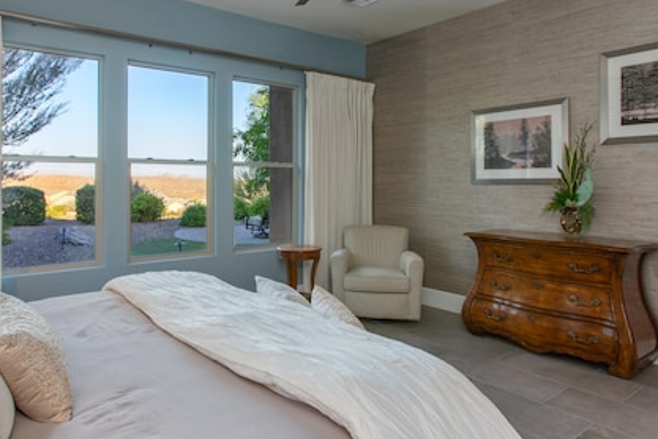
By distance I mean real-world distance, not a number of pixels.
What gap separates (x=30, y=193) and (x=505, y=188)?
4.13 m

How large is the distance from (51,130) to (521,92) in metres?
4.09

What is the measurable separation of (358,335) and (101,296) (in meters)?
1.47

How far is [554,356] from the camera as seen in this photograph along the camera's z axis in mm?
3747

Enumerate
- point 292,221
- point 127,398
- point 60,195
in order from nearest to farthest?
1. point 127,398
2. point 60,195
3. point 292,221

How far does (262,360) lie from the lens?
151cm

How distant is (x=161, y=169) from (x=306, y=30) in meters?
2.22

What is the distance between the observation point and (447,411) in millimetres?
1493

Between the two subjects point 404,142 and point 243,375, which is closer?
point 243,375

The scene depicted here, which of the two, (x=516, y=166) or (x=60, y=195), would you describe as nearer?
(x=60, y=195)

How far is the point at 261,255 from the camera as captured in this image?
4610 mm

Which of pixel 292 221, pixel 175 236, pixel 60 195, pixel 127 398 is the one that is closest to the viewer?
pixel 127 398

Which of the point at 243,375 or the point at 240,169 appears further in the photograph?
the point at 240,169

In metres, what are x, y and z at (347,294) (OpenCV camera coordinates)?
(0.15, 0.69, 4.42)

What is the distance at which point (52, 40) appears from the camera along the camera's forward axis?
3160mm

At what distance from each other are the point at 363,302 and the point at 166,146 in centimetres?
233

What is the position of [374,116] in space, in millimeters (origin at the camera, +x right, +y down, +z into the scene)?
(519, -1245, 5442)

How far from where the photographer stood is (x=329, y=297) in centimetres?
225

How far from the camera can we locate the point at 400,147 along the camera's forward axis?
207 inches

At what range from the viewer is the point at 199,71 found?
407 cm

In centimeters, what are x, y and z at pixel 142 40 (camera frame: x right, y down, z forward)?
(-159, -153, 358)

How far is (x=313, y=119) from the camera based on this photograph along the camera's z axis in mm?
4777

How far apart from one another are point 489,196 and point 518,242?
0.85 meters
